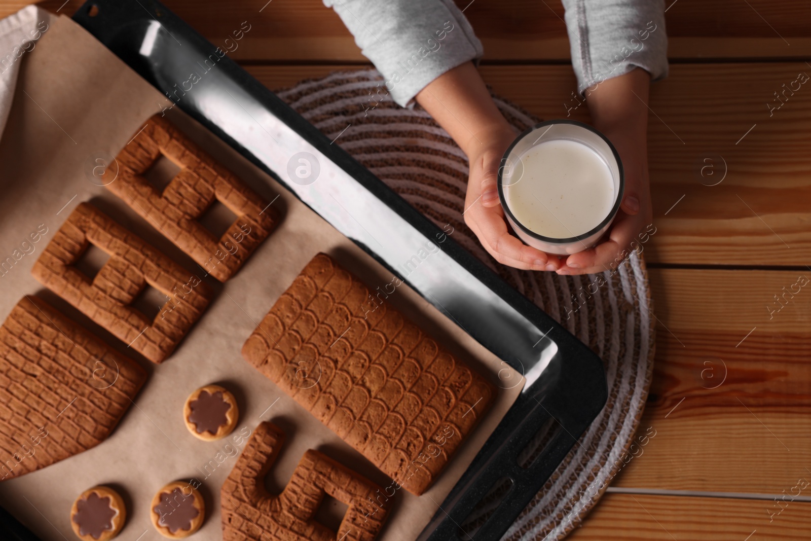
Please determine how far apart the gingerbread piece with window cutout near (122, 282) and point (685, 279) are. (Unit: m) 0.379
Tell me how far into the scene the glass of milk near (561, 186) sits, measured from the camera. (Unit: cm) 38.2
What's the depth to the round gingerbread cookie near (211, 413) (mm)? 458
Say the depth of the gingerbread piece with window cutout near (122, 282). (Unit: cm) 46.4
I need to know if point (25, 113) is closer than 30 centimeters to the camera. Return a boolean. false
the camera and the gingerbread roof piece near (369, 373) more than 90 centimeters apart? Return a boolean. false
